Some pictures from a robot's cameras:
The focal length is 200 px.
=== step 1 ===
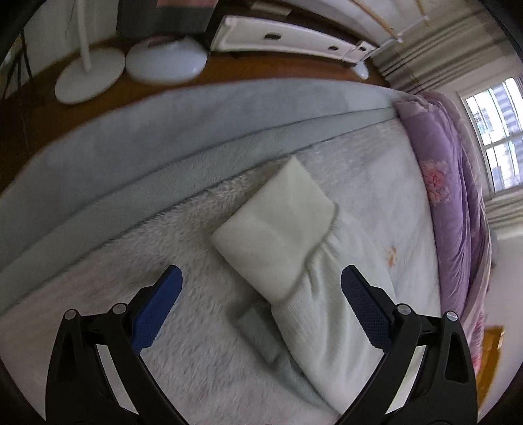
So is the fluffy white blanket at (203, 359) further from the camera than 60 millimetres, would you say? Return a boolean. true
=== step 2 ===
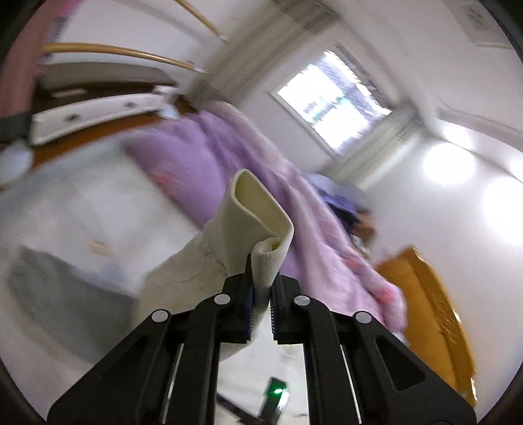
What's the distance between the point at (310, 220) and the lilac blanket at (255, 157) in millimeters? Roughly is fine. 379 millimetres
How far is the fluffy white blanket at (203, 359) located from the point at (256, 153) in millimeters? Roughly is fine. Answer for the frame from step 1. 174 millimetres
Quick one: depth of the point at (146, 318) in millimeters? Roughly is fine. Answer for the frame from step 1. 72 millimetres
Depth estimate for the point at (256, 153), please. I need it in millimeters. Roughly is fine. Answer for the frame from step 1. 164 millimetres
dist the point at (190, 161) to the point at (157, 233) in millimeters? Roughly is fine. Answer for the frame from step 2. 253 millimetres
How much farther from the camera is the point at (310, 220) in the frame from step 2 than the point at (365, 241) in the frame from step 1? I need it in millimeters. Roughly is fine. 591 millimetres
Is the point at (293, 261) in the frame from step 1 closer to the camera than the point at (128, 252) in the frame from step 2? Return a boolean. true
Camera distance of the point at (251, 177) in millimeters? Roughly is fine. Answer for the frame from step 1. 162 millimetres
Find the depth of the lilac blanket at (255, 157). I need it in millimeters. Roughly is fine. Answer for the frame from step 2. 901 millimetres
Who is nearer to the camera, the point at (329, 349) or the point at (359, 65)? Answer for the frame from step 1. the point at (329, 349)
